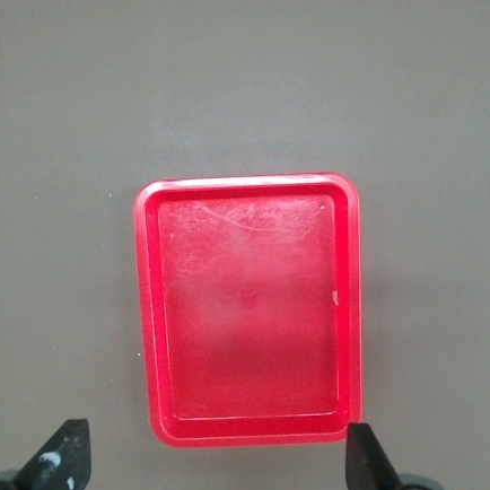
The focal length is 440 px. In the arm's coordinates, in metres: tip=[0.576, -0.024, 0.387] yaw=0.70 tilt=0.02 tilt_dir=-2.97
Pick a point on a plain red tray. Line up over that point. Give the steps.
Plain red tray: at (150, 317)
Going straight down, the gripper lands at: (245, 287)
Error right in the picture ≈ -0.118 m
Error up in the picture ≈ -0.034 m
Picture right, in the arm's axes = (cos(yaw), sin(yaw)) = (cos(0.70), sin(0.70)) = (0.765, 0.644)
Picture up, in the arm's axes = (-sin(yaw), cos(yaw)) = (-0.644, 0.765)
Move = error right * picture right + error up * picture up = -0.118 * (0.765, 0.644) + (-0.034) * (-0.644, 0.765) = (-0.068, -0.102) m
New position = tip + move = (0.576, -0.024) + (-0.068, -0.102) = (0.508, -0.126) m
Distance to move = sqrt((-0.068)^2 + (-0.102)^2) = 0.123 m
Lined up to begin with (within 0.02 m)? 0.123 >= 0.02, so no
